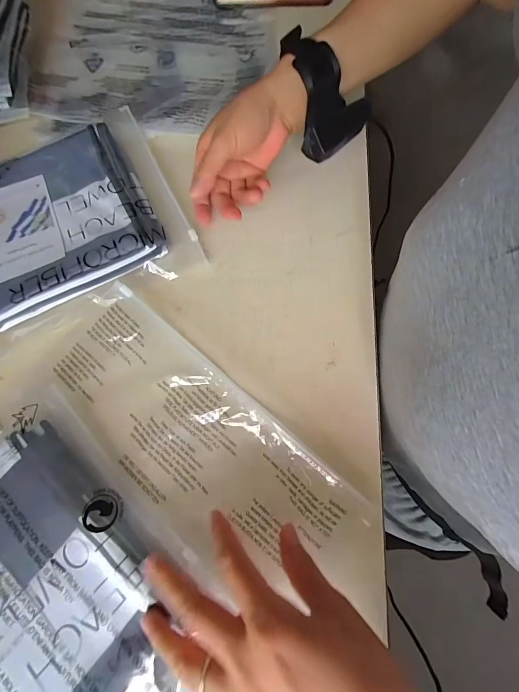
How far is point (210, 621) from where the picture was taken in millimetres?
190

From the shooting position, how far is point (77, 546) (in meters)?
0.240

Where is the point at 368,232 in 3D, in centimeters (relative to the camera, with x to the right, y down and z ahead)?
(10.9, -11.5, 33.6)

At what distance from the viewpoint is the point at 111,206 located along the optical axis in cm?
32.8

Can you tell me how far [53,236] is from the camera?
330 millimetres

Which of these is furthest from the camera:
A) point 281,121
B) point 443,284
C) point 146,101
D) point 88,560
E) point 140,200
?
point 146,101

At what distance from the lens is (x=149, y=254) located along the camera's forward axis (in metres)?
0.324

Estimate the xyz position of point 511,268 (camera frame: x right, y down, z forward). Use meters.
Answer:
(0.126, -0.039, 0.169)

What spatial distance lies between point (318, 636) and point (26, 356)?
31.5 centimetres

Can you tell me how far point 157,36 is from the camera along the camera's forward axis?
438mm

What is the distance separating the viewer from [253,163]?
0.328 meters

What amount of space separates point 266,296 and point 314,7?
0.438 metres

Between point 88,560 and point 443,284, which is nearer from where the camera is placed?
point 443,284

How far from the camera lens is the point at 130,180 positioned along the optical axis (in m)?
0.344

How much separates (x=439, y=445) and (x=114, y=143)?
1.414 ft

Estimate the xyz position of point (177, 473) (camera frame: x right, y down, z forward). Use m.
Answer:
(-0.066, 0.100, 0.265)

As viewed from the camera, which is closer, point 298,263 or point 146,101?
point 298,263

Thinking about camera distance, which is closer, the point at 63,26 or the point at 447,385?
the point at 447,385

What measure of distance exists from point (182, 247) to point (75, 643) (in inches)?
12.86

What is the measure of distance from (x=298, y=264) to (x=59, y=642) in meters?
0.346

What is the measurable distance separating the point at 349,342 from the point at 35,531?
11.33 inches

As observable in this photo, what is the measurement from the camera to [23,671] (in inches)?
8.69

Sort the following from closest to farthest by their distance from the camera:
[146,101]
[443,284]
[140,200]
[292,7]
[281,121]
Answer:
[443,284], [281,121], [140,200], [146,101], [292,7]
